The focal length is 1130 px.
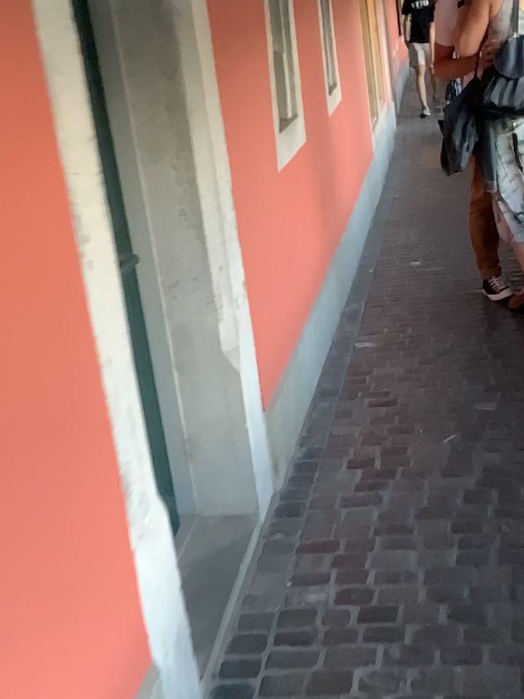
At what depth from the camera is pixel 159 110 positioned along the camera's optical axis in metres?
2.87

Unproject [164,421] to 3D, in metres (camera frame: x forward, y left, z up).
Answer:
(3.06, 0.26, -0.19)

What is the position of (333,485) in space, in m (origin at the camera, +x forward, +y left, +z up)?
(3.34, -0.21, -0.40)

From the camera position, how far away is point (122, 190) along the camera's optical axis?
280 cm

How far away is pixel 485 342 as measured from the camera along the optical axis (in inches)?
174

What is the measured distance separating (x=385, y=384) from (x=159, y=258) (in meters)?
1.41

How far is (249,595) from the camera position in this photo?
2.75 metres

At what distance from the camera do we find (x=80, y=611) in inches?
68.4

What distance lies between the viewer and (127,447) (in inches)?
80.9

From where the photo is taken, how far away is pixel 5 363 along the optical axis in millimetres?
1538

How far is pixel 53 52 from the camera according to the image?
1795 mm

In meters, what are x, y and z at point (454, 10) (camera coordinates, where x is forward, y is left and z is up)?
(4.67, -0.81, 1.42)

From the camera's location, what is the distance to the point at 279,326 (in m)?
3.83
